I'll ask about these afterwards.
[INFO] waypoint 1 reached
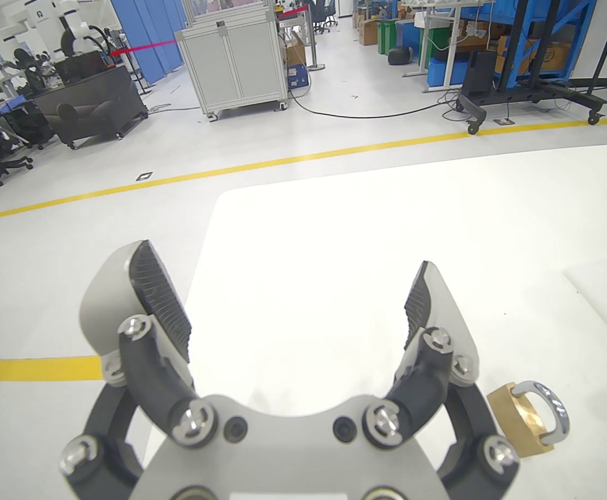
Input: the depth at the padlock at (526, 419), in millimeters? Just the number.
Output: 161
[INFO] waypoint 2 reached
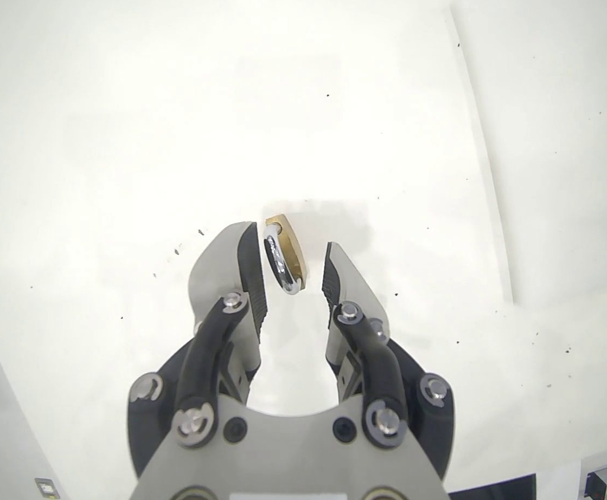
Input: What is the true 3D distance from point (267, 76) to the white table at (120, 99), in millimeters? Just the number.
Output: 103
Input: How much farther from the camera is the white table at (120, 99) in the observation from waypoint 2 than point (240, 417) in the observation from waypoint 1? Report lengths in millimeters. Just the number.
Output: 107
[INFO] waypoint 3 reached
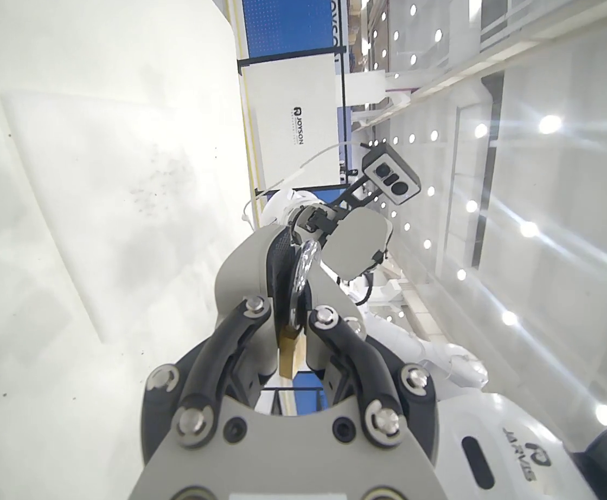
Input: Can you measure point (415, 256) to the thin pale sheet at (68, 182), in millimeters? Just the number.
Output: 7124
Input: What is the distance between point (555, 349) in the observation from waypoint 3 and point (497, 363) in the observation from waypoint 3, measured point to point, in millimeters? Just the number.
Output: 1086
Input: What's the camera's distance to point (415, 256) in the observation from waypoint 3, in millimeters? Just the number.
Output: 6628
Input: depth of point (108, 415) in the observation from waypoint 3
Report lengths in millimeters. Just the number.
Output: 219
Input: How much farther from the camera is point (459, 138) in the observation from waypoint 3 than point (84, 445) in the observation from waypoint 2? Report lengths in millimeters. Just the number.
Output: 4654
